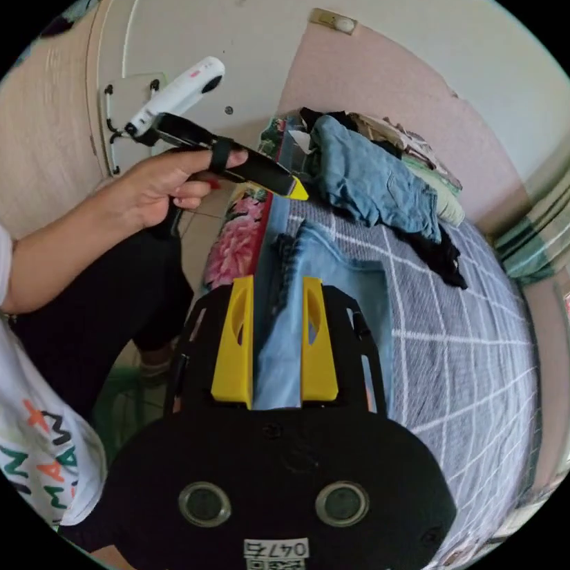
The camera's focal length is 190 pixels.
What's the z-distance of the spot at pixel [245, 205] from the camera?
Close to 0.358 meters.
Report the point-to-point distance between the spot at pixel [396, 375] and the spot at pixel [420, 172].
About 0.685 meters.
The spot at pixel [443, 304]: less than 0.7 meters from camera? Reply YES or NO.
YES
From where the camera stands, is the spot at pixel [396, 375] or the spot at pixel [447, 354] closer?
The spot at pixel [396, 375] is in front.
